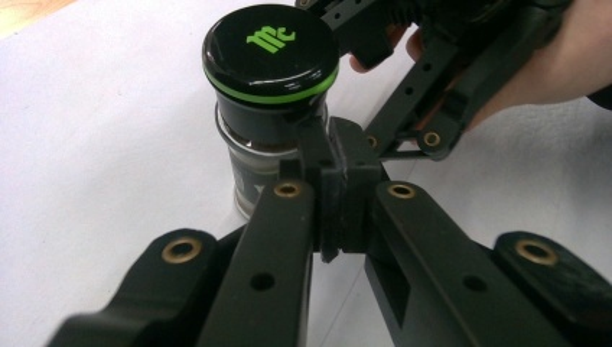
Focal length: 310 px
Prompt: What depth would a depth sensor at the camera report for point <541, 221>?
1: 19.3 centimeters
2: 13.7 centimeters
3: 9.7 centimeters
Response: 1

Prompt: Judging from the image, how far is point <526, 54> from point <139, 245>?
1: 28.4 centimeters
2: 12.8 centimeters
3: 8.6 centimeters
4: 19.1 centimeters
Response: 4

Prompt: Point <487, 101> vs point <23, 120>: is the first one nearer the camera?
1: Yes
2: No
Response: 1

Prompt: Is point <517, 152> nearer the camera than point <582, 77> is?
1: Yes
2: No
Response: 2

